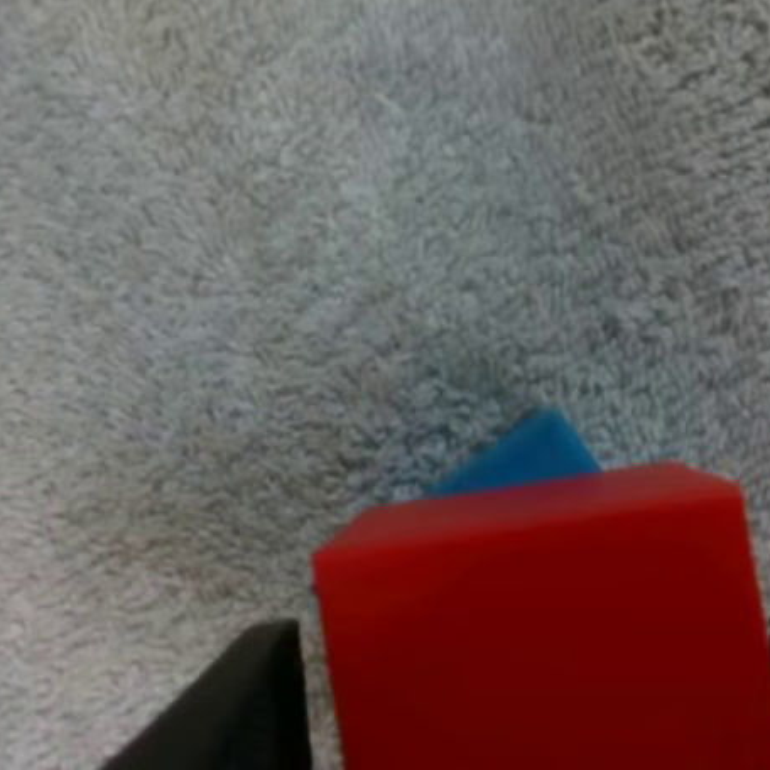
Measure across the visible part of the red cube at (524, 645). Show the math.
Real span ≈ 4.2 cm
Edge pixels: (332, 675), (761, 610)
Span in the image = √((761 − 332)² + (675 − 610)²) = 434 px
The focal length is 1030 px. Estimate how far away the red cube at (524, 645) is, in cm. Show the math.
Depth = focal length × real span / span in the image = 1030 × 4.2 / 434 = 10.0 cm
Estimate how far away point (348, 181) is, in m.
0.164
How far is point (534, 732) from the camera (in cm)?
9.9
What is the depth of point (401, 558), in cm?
10.1
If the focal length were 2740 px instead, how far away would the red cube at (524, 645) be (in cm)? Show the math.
Depth = focal length × real span / span in the image = 2740 × 4.2 / 434 = 26.5 cm
